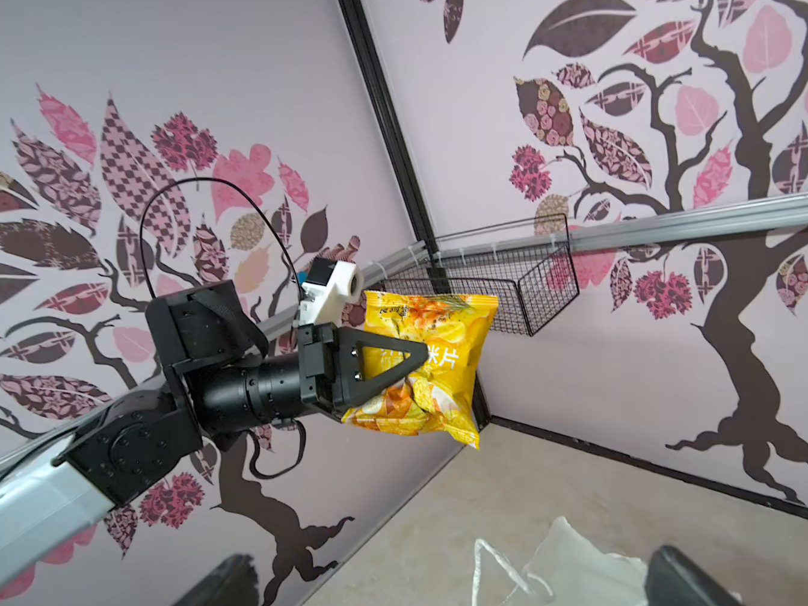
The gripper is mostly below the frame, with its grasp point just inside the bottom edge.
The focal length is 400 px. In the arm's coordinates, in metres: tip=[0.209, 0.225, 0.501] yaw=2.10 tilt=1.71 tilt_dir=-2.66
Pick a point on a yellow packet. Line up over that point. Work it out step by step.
Yellow packet: at (425, 404)
Where the gripper would land: below the picture
Offset right in the picture ≈ -0.045 m
Offset up in the picture ≈ 0.249 m
Picture right, in the arm's axes = (cos(yaw), sin(yaw)) = (cos(2.10), sin(2.10)) = (-0.505, 0.863)
Picture up, in the arm's axes = (-sin(yaw), cos(yaw)) = (-0.863, -0.505)
Move = offset right · picture right + offset up · picture up = -0.045 · (-0.505, 0.863) + 0.249 · (-0.863, -0.505) = (-0.192, -0.165) m
New position = tip + move = (0.209, 0.225) + (-0.192, -0.165) = (0.017, 0.060) m
Distance to move = √((-0.192)² + (-0.165)²) = 0.253 m
Lined up to begin with (within 0.02 m)? 0.253 ≥ 0.02, so no
